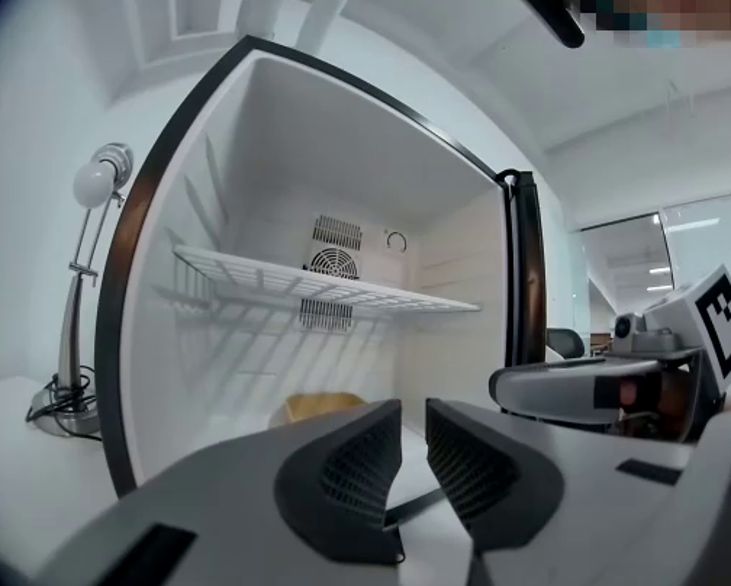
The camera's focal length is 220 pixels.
the point at (334, 285) depth estimate ... 0.208 metres
measured distance the point at (431, 209) to the point at (334, 285) ... 0.273 metres
the point at (238, 377) distance to camera ... 0.305 metres
distance from camera to the point at (448, 292) ... 0.358 metres
lens-to-point at (373, 271) distance ... 0.419 metres
distance from camera to the point at (393, 154) ... 0.272 metres
